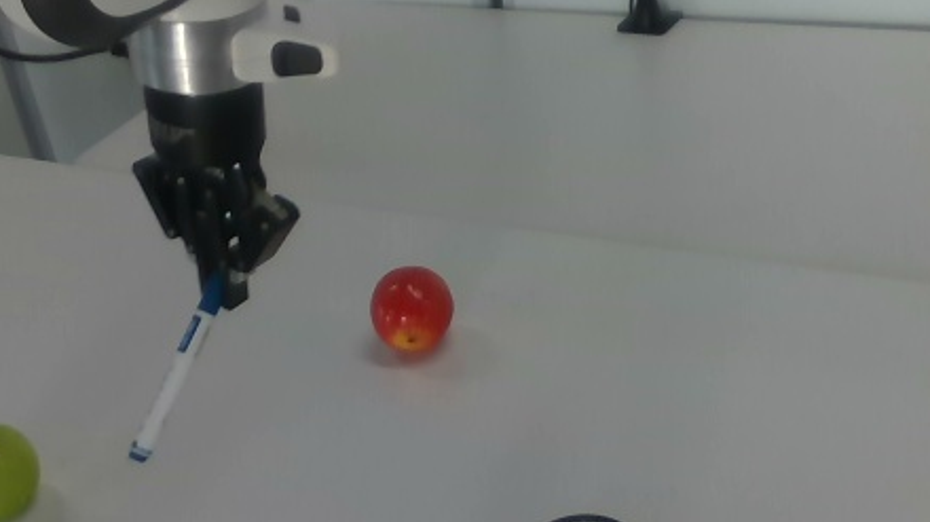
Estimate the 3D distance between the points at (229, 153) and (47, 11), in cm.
17.4
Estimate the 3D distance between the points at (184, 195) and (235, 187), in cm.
4.6
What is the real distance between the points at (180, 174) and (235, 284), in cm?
8.9
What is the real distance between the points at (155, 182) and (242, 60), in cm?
15.1
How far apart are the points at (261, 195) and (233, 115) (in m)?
0.060
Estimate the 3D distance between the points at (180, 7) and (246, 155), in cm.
11.4
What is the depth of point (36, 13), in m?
0.666
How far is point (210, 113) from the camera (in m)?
0.795
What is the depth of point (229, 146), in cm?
81.4
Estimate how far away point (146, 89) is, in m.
0.807
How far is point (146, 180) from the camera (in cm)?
88.9
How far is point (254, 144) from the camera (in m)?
0.829
